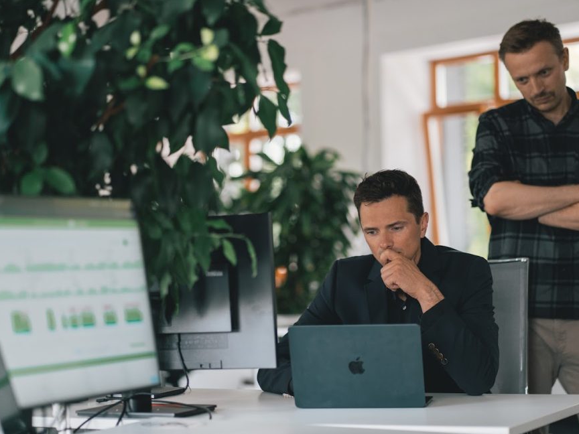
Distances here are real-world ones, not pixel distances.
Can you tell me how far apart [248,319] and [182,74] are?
2.40 feet

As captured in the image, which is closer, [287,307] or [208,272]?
[208,272]

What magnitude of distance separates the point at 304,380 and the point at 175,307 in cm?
35

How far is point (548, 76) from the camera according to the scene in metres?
2.84

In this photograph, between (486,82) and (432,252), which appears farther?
(486,82)

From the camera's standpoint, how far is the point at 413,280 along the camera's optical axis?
2.34 meters

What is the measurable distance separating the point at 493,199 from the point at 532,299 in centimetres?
35

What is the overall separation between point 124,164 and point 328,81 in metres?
4.73

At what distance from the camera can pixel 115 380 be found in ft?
5.28

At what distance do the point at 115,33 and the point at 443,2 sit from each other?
452 cm

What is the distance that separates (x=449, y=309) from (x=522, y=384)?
0.38 m

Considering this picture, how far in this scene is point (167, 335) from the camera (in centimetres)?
218

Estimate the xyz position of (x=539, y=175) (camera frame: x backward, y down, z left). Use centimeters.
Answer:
(-290, -14, -83)

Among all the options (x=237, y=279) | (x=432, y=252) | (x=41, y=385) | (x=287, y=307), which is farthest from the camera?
(x=287, y=307)

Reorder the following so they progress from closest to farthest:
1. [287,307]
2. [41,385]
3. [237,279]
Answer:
[41,385]
[237,279]
[287,307]

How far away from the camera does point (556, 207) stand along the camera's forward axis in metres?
2.79

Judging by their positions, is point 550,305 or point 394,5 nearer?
point 550,305

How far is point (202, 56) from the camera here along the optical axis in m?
1.49

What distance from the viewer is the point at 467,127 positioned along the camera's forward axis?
616cm

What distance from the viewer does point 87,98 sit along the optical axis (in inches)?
63.9

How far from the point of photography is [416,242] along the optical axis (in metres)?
2.55

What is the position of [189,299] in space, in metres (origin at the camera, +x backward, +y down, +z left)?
(-2.13, 0.20, 0.24)

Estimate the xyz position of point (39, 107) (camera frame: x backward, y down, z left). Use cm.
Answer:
(-157, -20, 45)
